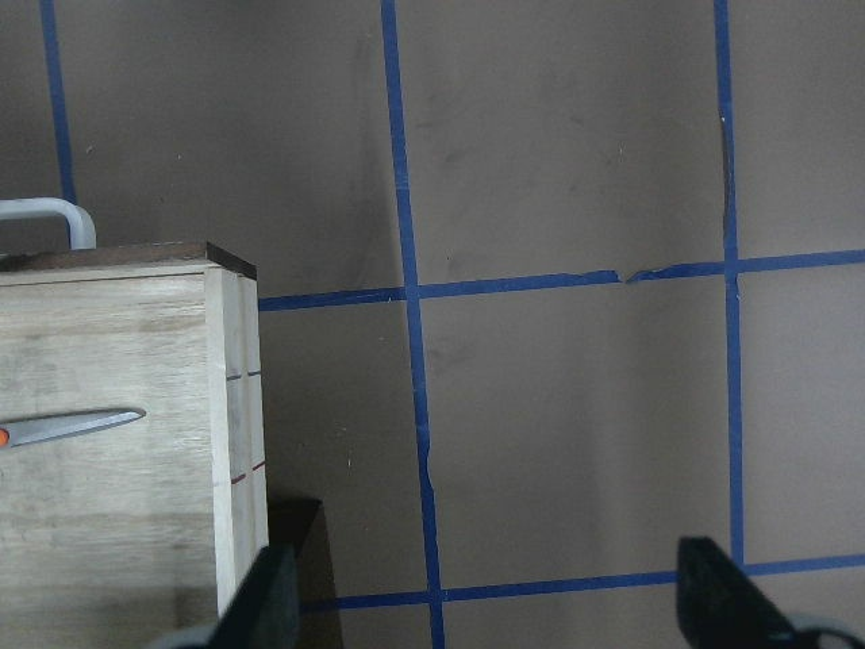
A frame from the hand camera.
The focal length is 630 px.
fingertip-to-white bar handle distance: 31.0 cm.
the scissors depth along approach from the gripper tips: 19.5 cm.
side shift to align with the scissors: 23.1 cm left.
